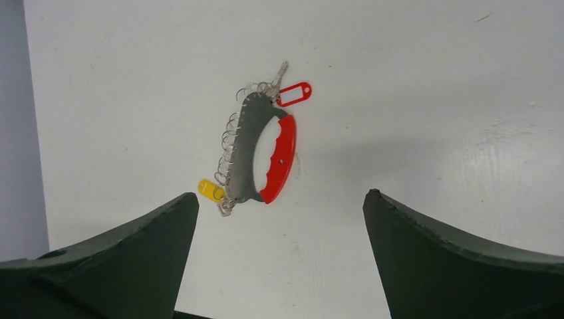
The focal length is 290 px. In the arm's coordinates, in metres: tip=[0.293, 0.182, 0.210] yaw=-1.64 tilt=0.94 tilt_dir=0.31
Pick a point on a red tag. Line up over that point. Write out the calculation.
Red tag: at (296, 93)
Where the gripper would land: (361, 172)
Offset right in the image ≈ -0.078 m
Offset up in the image ≈ 0.096 m
Image right, in the arm's axes = (cos(yaw), sin(yaw)) = (cos(-1.64), sin(-1.64)) = (-0.069, -0.998)
Image up, in the arm's axes = (-sin(yaw), cos(yaw)) = (0.998, -0.069)
Move = offset right × image right + offset up × image up = -0.078 × (-0.069, -0.998) + 0.096 × (0.998, -0.069) = (0.101, 0.071) m
Target = tip + move = (0.293, 0.182) + (0.101, 0.071) = (0.394, 0.253) m
Length of the move = √(0.101² + 0.071²) = 0.123 m
Already lined up (within 0.02 m)? 0.123 ≥ 0.02, so no
